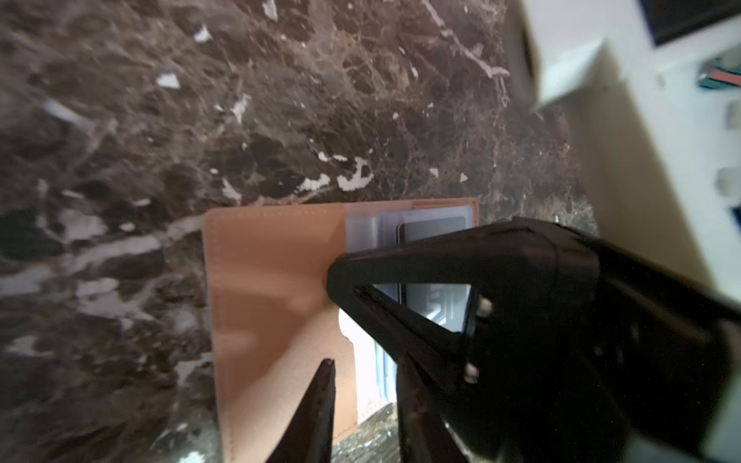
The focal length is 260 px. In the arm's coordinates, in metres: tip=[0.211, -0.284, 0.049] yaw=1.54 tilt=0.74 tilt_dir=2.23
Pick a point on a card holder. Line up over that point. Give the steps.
Card holder: pixel (272, 288)
Where the gripper would land: (323, 337)
Offset right in the picture ≈ -0.024 m
Offset up in the picture ≈ 0.025 m
Picture right, in the arm's axes = (cos(yaw), sin(yaw)) = (cos(1.54), sin(1.54)) = (0.031, 1.000)
Picture up, in the arm's axes = (-sin(yaw), cos(yaw)) = (-1.000, 0.031)
Move = offset right * picture right + offset up * picture up = -0.024 * (0.031, 1.000) + 0.025 * (-1.000, 0.031) = (-0.026, -0.023) m
Goal = tip + move = (0.211, -0.284) + (-0.026, -0.023) = (0.185, -0.307) m
Length of the move = sqrt((-0.026)^2 + (-0.023)^2) = 0.035 m
Lined up already (within 0.02 m)? 0.035 >= 0.02, so no
